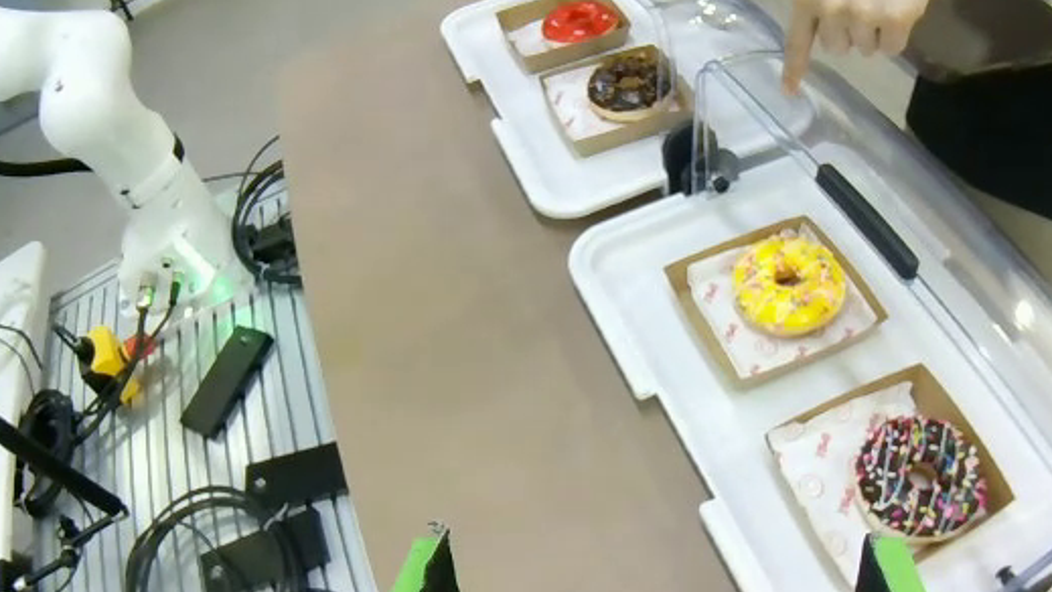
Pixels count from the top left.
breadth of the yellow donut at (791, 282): 0.091 m
